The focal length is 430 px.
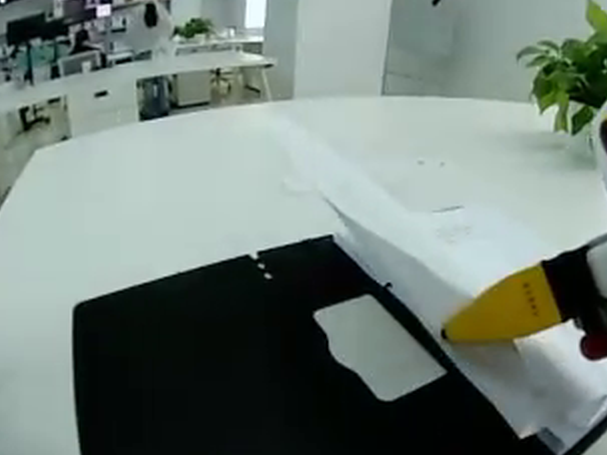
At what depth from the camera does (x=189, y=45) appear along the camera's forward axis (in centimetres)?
430.4

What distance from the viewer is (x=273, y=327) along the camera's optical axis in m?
0.324

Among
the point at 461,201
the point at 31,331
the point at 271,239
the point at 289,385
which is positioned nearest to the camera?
the point at 289,385

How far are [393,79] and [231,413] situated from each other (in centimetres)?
379.0

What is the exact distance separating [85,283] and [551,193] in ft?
2.164

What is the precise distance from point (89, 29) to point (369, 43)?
3.341 meters

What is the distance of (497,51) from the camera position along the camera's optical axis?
104.03 inches

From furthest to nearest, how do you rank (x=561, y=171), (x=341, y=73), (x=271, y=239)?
(x=341, y=73)
(x=561, y=171)
(x=271, y=239)

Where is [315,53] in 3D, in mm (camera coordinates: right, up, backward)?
(41, 1222, -2785)

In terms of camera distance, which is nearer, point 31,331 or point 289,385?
point 289,385

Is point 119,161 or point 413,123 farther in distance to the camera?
point 413,123

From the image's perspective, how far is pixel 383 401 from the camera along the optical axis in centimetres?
25.4

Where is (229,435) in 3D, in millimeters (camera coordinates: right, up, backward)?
(-50, -125, -235)

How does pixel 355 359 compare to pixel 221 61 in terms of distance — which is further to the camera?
pixel 221 61

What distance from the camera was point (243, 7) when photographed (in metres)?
7.123

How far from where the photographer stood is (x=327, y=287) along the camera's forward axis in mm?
369

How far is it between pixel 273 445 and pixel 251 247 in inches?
9.25

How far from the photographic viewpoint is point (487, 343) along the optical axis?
0.162 m

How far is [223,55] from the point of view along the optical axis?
2739mm

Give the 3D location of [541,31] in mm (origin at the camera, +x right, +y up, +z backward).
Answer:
(1484, 1395, -2282)

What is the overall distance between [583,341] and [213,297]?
291mm

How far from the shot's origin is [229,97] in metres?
4.786

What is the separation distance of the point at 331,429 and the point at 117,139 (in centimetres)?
83.4
